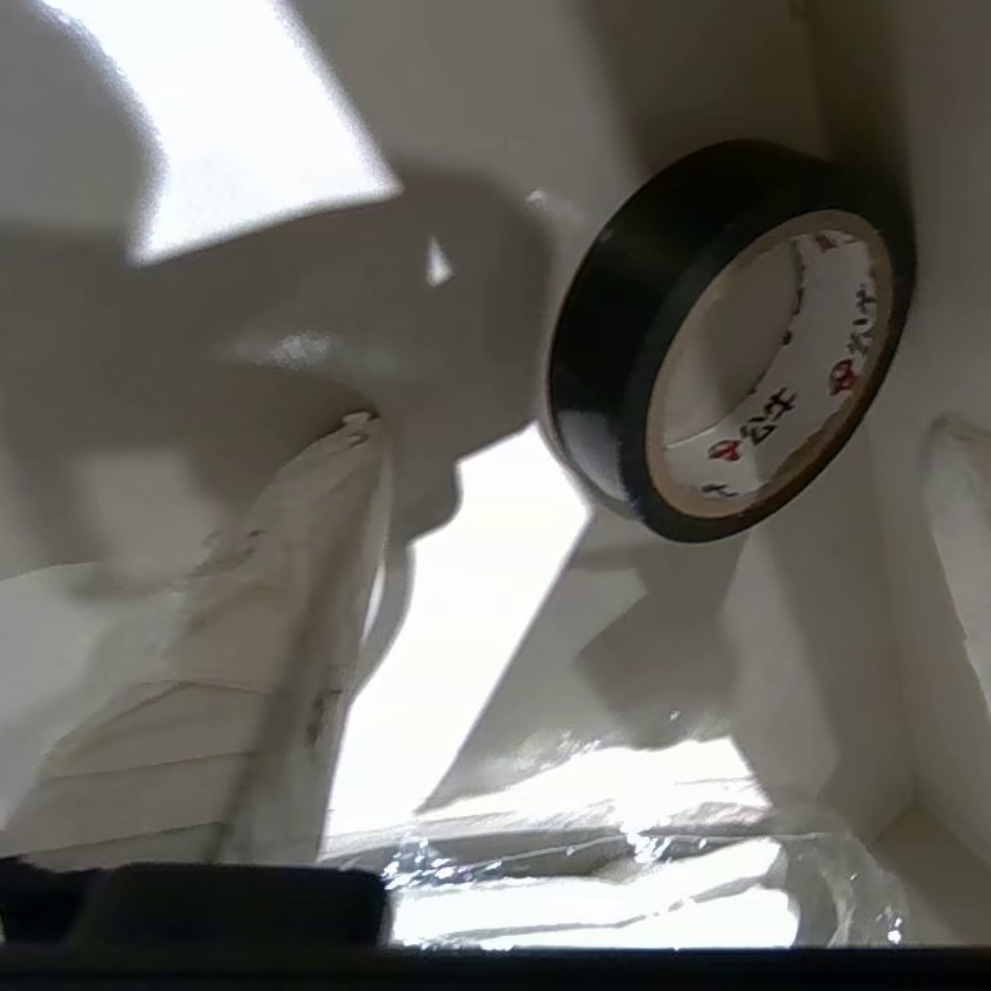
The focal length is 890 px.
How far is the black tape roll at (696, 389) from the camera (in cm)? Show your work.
Real size ~ 6.0 cm
Endpoints: (632, 515), (815, 159)
Size in pixels = sqrt((815 - 632)**2 + (515 - 159)**2) = 400 px
Depth = focal length * real size / size in pixels = 890 * 6.0 / 400 = 13.3 cm
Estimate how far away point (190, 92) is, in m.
0.096
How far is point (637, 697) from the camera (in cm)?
19.8
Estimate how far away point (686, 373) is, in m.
0.157
